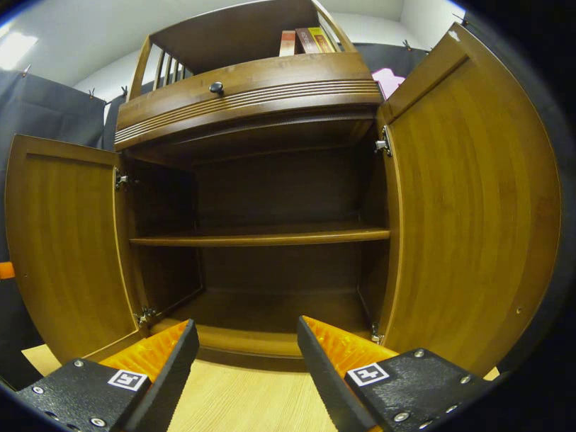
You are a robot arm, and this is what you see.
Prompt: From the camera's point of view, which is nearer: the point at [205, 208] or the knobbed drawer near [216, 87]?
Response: Should be the knobbed drawer near [216, 87].

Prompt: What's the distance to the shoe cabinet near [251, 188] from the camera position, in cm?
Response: The depth is 73.6 centimeters.

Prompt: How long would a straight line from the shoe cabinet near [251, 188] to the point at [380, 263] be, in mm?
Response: It's about 480 millimeters.

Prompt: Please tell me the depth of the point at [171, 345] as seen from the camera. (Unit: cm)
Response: I'd estimate 9.9 centimeters.

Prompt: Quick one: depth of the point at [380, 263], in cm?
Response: Depth: 46.0 centimeters.

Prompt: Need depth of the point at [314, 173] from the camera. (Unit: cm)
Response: The depth is 71.4 centimeters.

